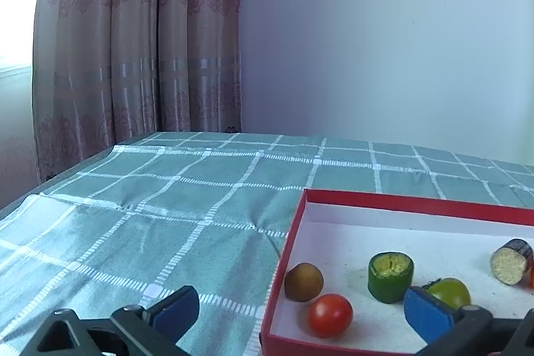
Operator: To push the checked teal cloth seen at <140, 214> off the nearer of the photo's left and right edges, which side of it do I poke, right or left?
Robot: Right
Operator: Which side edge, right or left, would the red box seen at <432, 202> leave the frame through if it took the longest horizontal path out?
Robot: Left
